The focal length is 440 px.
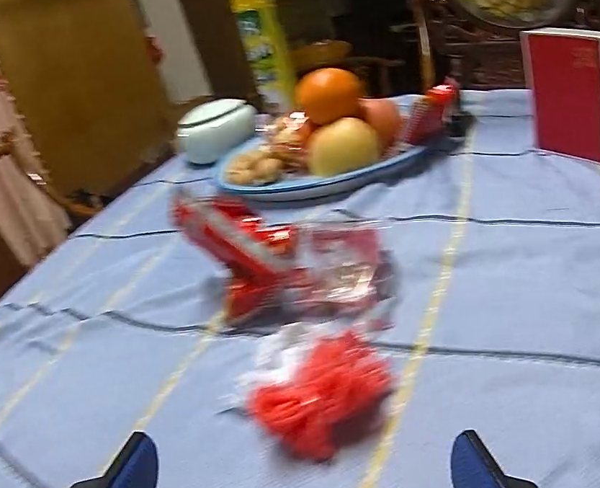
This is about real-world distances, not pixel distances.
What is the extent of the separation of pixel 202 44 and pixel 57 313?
2349mm

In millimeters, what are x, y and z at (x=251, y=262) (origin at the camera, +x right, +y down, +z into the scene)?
(-32, 12, 297)

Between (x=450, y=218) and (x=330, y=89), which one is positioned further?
(x=330, y=89)

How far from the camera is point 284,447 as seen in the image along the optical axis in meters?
0.217

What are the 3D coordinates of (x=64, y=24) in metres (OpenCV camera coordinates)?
(-1.210, -1.205, 1.895)

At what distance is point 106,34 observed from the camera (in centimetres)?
216.2

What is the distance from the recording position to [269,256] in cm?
29.3

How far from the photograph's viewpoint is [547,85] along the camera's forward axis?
1.352 ft

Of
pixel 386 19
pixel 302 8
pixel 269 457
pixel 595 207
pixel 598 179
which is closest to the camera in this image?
pixel 269 457

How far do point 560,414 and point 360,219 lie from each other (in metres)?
0.262

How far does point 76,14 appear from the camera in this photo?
6.400ft

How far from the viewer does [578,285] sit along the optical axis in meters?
0.259

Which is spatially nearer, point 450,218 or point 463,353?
point 463,353

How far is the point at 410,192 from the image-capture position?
437mm

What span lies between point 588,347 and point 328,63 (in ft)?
7.144

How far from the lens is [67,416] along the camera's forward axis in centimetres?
28.1

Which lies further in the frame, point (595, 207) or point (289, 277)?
point (595, 207)

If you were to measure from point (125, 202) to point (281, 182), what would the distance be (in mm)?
291

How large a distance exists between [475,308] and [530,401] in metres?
0.083

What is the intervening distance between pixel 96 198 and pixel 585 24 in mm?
2039

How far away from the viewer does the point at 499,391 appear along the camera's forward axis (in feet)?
0.687

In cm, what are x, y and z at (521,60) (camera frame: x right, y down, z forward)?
(28.8, -25.8, 50.7)

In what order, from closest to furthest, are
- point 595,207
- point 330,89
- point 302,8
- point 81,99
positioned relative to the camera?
1. point 595,207
2. point 330,89
3. point 81,99
4. point 302,8
